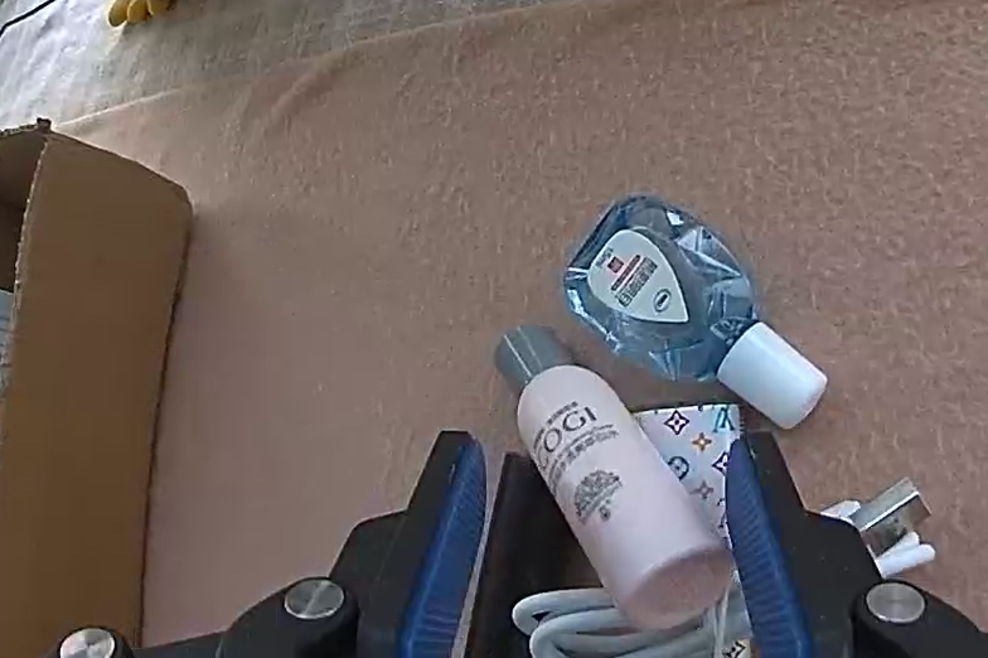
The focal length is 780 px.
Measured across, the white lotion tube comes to 18 mm.
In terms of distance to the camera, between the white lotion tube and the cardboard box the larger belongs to the cardboard box.
